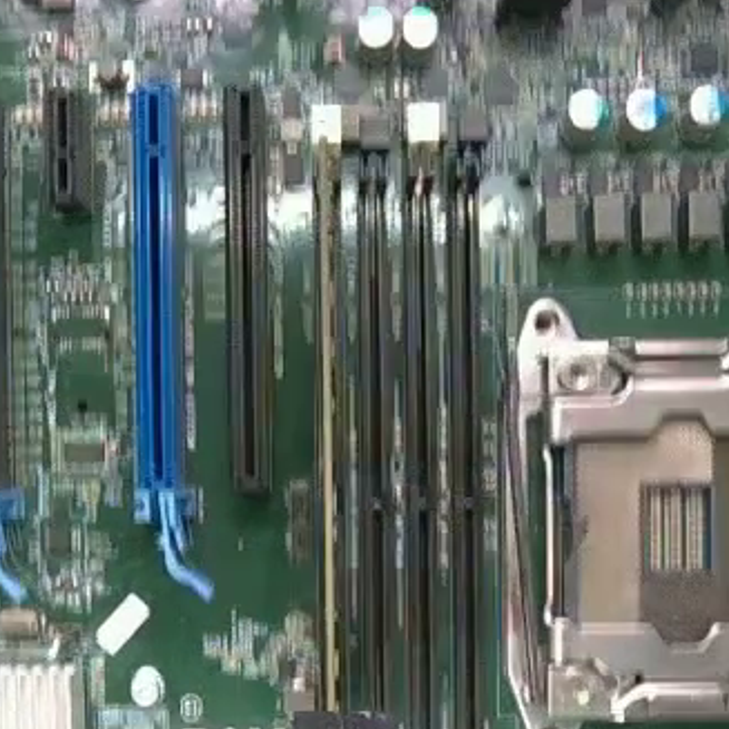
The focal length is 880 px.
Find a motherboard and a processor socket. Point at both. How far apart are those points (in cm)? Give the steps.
Motherboard: at (380, 306), depth ≈ 20.0 cm
Processor socket: at (681, 540), depth ≈ 19.7 cm
Gap across the image ≈ 8.6 cm
Depth gap = 20.0 − 19.7 = 0.3 cm
Straight-line distance = √(gap across the image² + depth gap²) = √(8.6² + 0.3²) = 8.6 cm
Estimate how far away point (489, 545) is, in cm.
20.0
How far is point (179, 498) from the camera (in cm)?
19.6
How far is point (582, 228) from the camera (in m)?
0.198
